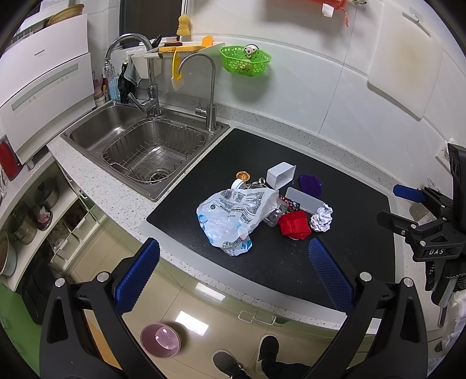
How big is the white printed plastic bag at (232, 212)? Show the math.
Real size ≈ 12.0 cm
Opposite edges: (212, 245), (248, 189)
Size in the image = √((248 − 212)² + (245 − 189)²) = 67 px
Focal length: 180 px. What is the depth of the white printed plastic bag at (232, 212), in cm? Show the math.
Depth = focal length × real size / size in the image = 180 × 12.0 / 67 = 32.2 cm
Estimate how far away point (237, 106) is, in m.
0.63
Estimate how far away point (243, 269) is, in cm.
31.0
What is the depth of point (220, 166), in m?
0.48
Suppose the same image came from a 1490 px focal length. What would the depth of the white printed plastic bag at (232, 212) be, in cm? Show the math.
Depth = focal length × real size / size in the image = 1490 × 12.0 / 67 = 266.9 cm
